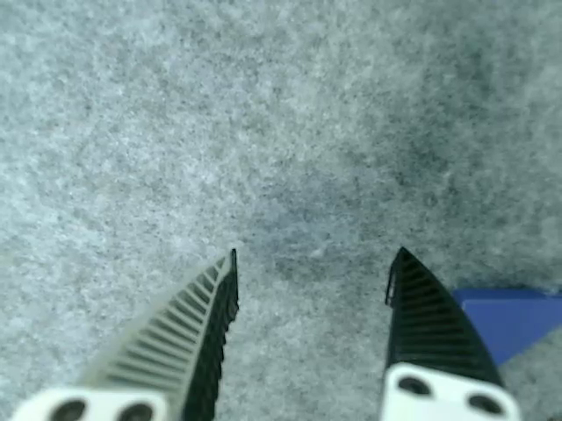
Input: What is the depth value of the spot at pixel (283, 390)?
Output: 158mm from the camera.
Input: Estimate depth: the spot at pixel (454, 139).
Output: It's 125mm away.
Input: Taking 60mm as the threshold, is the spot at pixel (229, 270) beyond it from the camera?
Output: Yes.
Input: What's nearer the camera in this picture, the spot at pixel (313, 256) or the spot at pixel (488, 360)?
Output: The spot at pixel (488, 360) is closest.
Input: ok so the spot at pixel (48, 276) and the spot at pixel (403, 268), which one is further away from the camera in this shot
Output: The more distant is the spot at pixel (48, 276).
